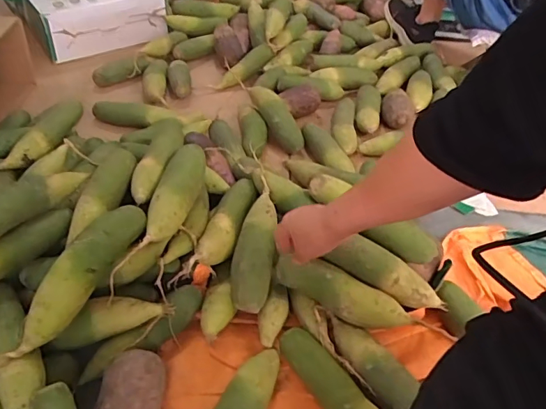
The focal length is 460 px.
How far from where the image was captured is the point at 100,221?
0.599 meters

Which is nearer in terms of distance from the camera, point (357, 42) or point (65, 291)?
point (65, 291)

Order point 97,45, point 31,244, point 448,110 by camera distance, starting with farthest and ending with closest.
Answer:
point 97,45 > point 31,244 > point 448,110

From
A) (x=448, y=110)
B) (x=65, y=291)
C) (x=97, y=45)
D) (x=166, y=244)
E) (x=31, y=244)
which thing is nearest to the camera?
(x=448, y=110)

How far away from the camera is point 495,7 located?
1.045 meters

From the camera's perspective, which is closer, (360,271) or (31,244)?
(31,244)

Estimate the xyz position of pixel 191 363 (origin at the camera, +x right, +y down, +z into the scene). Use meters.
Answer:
(-0.115, 0.224, 0.647)

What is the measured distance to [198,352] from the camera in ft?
2.148

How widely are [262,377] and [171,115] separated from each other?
2.096 feet

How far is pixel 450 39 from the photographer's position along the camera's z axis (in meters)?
1.596

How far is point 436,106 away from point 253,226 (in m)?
0.395

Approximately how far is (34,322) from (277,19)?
3.304 feet

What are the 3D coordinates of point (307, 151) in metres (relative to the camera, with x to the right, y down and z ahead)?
(0.077, -0.118, 1.016)

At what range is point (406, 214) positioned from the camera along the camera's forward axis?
1.496 feet

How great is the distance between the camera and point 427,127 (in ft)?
1.327

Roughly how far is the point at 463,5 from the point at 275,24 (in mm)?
475

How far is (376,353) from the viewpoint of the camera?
0.644m

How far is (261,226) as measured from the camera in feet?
2.345

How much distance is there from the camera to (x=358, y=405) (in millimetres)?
576

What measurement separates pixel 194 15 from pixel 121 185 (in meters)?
0.854

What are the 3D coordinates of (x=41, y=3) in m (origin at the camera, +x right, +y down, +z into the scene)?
(-0.603, -0.523, 1.146)

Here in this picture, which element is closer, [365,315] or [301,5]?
[365,315]

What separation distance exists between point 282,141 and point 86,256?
1.891ft
